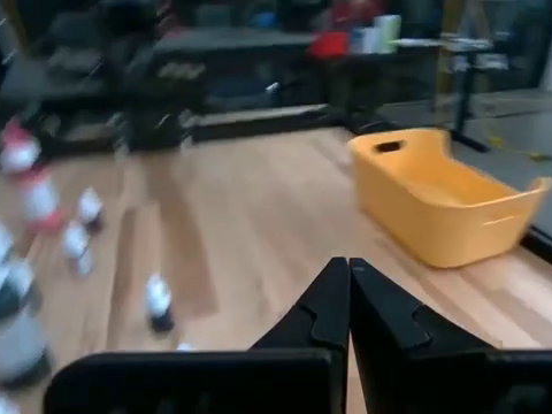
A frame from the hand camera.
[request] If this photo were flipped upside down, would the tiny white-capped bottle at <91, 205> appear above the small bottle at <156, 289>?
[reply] No
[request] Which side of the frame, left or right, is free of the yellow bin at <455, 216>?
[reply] Left
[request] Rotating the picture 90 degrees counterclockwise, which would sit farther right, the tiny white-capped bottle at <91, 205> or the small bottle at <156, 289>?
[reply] The small bottle
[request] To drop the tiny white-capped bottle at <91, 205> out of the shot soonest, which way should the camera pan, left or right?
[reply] Right
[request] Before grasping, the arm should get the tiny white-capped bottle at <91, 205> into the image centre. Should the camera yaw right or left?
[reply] Left
